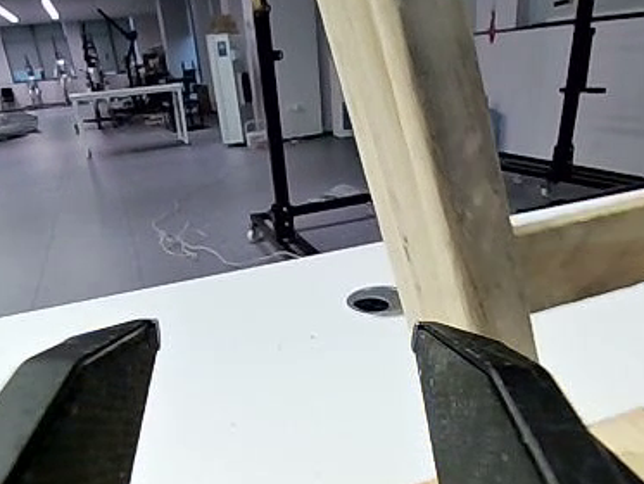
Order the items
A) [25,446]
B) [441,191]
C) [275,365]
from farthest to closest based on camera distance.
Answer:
[275,365] > [441,191] > [25,446]

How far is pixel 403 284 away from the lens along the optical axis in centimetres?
15.4

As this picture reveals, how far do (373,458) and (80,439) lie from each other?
22.1cm

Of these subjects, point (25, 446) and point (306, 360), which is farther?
point (306, 360)

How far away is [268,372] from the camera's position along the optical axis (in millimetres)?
339

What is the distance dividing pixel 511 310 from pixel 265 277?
372 mm

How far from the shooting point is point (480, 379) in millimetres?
72

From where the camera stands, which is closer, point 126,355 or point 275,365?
point 126,355

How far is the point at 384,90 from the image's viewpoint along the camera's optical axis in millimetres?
124

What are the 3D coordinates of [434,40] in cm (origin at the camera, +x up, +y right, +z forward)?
(4.2, 2.3, 11.6)

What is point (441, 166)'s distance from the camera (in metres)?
0.12

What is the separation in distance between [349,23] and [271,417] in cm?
22.9

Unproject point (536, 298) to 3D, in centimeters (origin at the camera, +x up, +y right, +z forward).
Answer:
(-1.6, 6.0, 14.8)

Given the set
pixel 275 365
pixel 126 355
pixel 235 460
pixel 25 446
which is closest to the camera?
pixel 25 446

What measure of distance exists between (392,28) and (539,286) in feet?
0.26

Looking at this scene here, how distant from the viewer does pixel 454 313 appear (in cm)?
13.3

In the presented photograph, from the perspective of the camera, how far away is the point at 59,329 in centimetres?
41.5

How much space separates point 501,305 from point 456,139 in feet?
0.14

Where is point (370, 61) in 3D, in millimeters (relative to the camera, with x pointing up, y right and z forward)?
(41, 11, 125)

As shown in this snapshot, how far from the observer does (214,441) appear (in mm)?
277

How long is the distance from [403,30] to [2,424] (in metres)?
0.10

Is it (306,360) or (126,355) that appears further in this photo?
(306,360)

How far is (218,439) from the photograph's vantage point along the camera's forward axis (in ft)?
0.91
